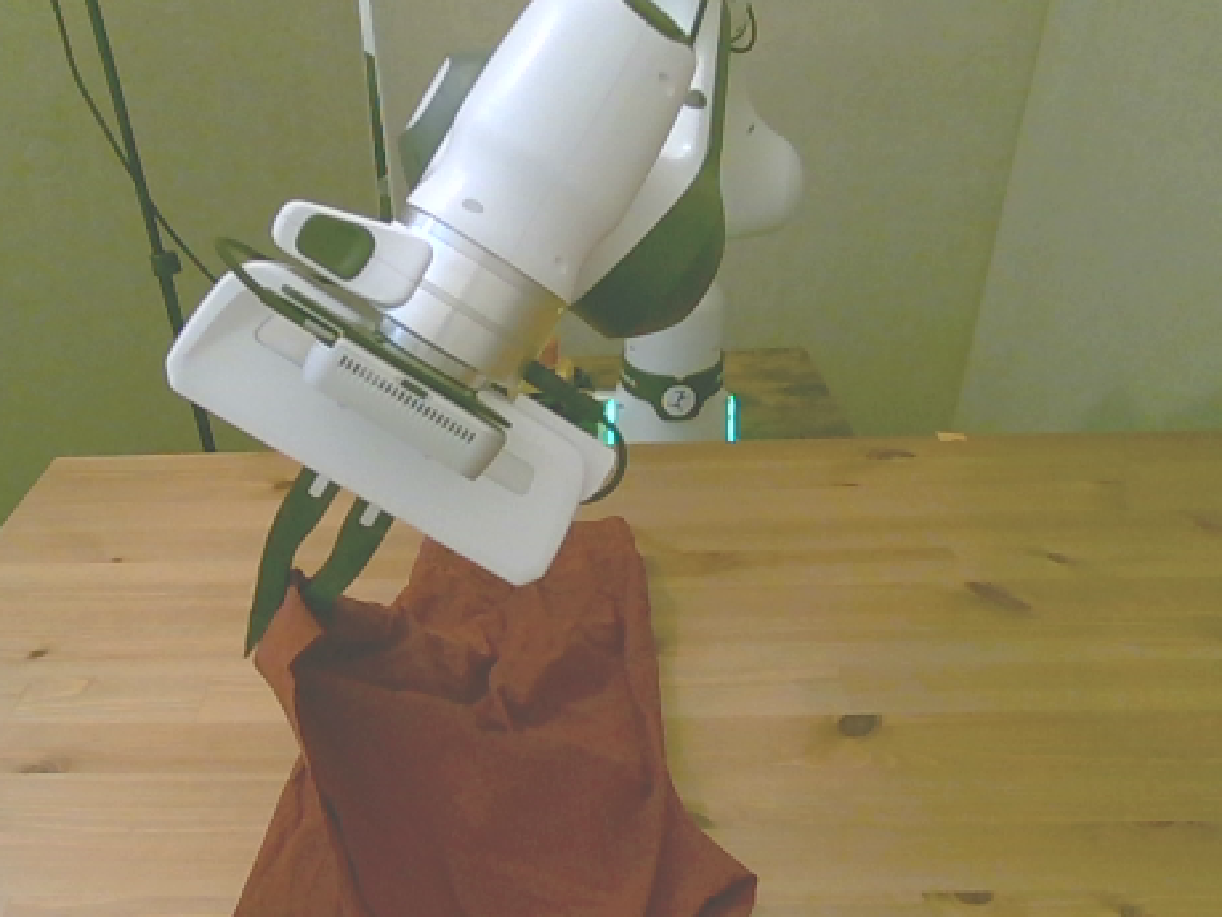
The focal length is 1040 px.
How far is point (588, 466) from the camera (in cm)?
50.2
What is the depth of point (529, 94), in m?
0.427
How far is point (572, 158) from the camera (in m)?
0.431
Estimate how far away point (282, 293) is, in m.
0.456
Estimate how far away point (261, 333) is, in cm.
46.6
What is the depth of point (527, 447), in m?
0.484
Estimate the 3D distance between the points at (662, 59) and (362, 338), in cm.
17.4
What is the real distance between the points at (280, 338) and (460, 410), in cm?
8.7
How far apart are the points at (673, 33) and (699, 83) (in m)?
0.171
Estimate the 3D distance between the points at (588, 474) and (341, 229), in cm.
16.1
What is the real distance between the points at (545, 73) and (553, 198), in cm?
4.9
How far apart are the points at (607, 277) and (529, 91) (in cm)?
12.9
